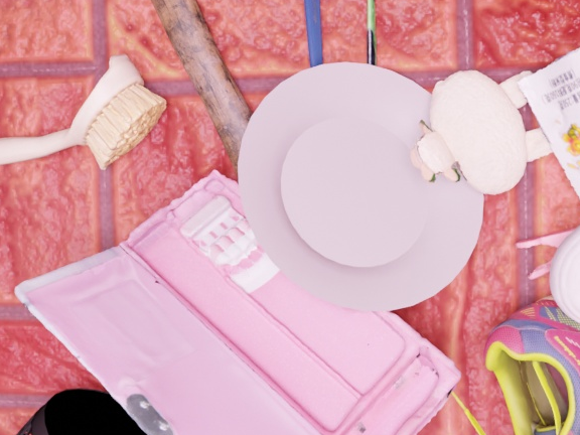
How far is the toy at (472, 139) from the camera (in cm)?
62.2
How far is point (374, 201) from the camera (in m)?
0.611
